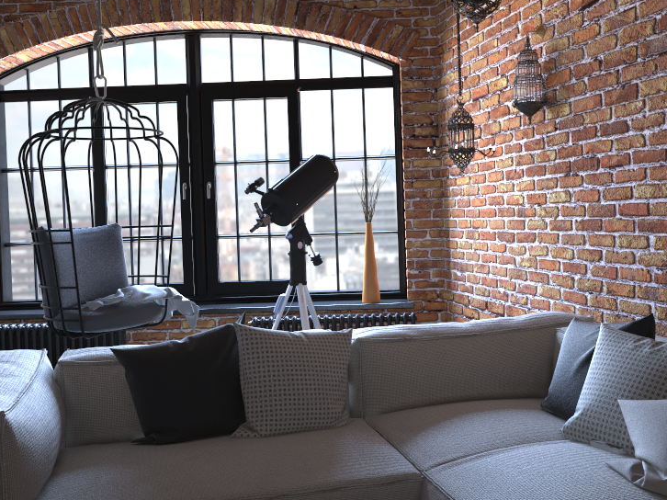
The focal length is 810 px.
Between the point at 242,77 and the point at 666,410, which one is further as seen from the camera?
the point at 242,77

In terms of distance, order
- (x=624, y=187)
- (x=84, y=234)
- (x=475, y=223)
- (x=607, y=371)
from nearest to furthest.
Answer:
(x=607, y=371) < (x=624, y=187) < (x=84, y=234) < (x=475, y=223)

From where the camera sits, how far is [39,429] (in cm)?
232

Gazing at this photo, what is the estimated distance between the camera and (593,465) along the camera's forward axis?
2152mm

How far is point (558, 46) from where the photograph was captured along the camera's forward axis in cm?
373

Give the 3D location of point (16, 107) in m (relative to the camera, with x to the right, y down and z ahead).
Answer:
(-15.62, -7.08, 40.89)

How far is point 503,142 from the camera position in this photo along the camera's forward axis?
436 cm

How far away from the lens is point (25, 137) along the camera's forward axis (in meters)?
41.1

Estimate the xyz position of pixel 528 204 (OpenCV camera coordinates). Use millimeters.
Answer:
(995, -232, 4105)

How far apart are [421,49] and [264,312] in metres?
2.01

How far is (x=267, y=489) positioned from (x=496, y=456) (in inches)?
26.0

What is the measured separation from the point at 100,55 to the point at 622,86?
2.49 m

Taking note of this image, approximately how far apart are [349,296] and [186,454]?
317 cm

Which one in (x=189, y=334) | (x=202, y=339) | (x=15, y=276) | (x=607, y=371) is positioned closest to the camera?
(x=607, y=371)

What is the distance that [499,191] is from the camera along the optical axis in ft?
14.6

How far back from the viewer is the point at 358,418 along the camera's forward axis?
3.01 m

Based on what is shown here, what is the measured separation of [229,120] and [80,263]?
1563 inches

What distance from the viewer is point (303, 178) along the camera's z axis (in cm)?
457

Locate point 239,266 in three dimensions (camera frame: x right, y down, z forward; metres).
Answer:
(-0.66, 0.11, 5.75)

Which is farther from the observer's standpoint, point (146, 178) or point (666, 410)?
point (146, 178)

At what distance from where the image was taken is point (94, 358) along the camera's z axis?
289 cm

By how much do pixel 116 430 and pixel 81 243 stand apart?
63.7 inches
